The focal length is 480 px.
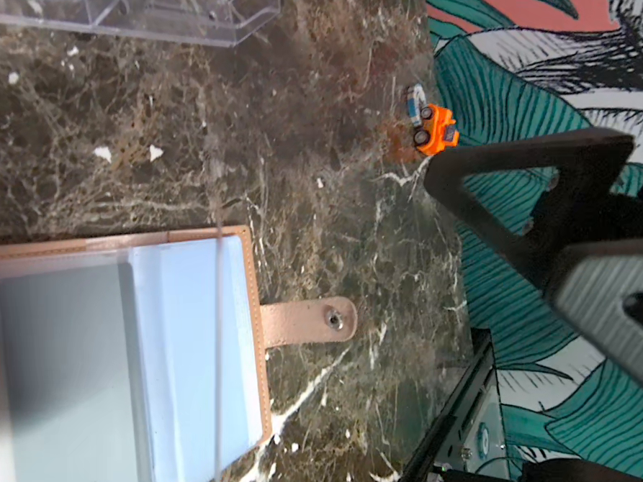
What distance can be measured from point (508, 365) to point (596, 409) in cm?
10.1

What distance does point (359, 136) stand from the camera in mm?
402

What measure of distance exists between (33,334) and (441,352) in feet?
1.468

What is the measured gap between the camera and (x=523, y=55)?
64.5cm

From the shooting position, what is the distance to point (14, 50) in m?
0.149

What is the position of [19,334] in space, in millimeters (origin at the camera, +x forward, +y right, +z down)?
(133, -94, 27)

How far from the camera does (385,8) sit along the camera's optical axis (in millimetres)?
482

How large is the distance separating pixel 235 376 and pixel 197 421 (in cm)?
3.0

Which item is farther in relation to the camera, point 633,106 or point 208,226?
point 633,106

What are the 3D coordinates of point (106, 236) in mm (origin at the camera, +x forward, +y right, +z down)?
(177, -85, -2)

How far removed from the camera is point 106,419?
158 millimetres

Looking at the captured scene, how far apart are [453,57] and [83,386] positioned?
2.081 ft

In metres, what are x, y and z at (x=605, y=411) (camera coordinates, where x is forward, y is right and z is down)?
(0.675, 0.331, 0.195)

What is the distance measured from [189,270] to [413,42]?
423 millimetres

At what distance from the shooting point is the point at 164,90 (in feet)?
0.696

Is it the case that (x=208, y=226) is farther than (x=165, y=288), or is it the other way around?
(x=208, y=226)

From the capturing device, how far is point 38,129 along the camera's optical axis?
0.155 metres

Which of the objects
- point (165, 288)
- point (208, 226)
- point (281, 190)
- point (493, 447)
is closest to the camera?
point (165, 288)

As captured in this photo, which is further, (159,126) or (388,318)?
(388,318)

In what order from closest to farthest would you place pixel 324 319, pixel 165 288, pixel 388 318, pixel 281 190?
pixel 165 288 < pixel 324 319 < pixel 281 190 < pixel 388 318

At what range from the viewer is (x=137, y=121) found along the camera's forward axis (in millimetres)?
197

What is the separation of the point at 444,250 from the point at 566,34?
0.270 m

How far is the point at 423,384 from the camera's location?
18.77 inches
